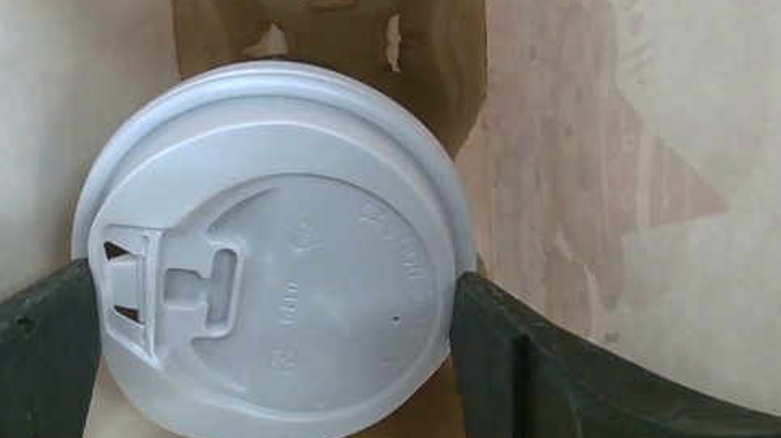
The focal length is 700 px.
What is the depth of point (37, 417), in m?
0.112
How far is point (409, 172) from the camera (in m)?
0.131
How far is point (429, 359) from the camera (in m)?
0.143
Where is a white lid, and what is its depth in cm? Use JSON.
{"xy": [274, 225], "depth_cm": 13.5}
